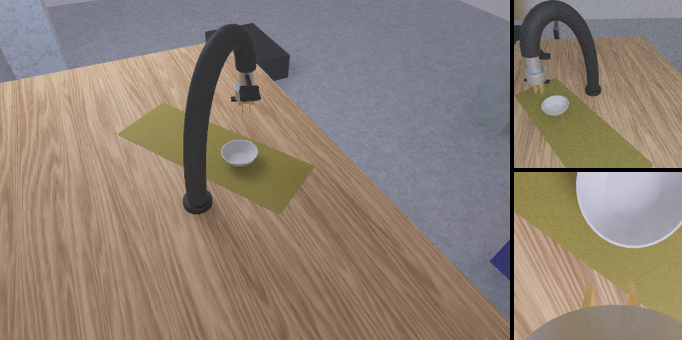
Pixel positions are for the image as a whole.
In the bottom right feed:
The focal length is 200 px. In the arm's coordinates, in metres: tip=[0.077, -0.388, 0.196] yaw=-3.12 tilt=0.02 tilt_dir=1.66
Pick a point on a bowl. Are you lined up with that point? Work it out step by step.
Bowl: at (635, 204)
Where the gripper would land: (609, 233)
Offset right in the picture ≈ 0.033 m
Offset up in the picture ≈ 0.037 m
Picture right, in the arm's axes = (cos(yaw), sin(yaw)) = (cos(-3.12), sin(-3.12)) = (-1.000, -0.022)
Picture up, in the arm's axes = (-sin(yaw), cos(yaw)) = (0.022, -1.000)
Move = offset right × picture right + offset up × picture up = 0.033 × (-1.000, -0.022) + 0.037 × (0.022, -1.000) = (-0.032, -0.038) m
New position = tip + move = (0.077, -0.388) + (-0.032, -0.038) = (0.045, -0.426) m
Length of the move = √((-0.032)² + (-0.038)²) = 0.050 m
Lined up (within 0.02 m)? 0.050 ≥ 0.02, so no
